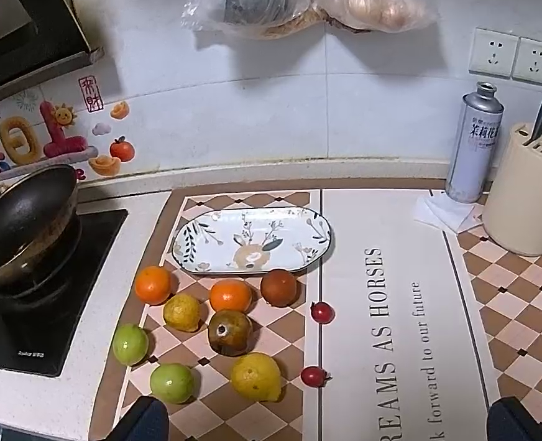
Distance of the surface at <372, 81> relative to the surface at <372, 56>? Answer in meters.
Roughly 0.050 meters in a straight line.
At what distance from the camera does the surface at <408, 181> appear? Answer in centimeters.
77.0 centimeters, roughly.
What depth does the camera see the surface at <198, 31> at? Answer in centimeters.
The camera is 62.5 centimeters from the surface at <198, 31>.
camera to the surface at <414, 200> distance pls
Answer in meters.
About 0.720 meters from the camera.
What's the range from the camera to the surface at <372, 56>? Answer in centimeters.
It's about 62.8 centimeters away.
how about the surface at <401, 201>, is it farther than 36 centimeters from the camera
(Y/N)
Y
